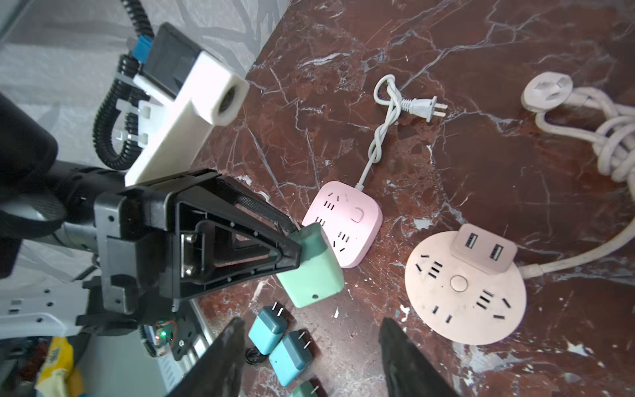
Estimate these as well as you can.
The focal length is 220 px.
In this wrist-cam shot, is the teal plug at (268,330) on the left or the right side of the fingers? Left.
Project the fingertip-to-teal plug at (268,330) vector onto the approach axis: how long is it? About 14.3 centimetres.
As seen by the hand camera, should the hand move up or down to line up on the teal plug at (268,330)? Down.
